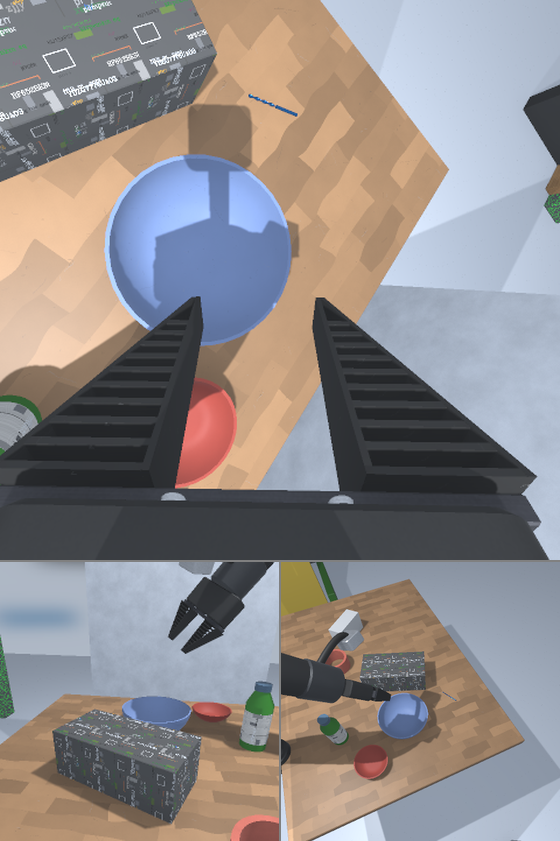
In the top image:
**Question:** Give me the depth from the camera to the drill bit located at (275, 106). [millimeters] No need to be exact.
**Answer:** ~351 millimeters

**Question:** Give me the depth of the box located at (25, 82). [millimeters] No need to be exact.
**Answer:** ~200 millimeters

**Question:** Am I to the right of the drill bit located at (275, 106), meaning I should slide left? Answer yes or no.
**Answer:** no

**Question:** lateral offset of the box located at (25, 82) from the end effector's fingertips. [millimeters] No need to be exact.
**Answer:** 139 millimeters left

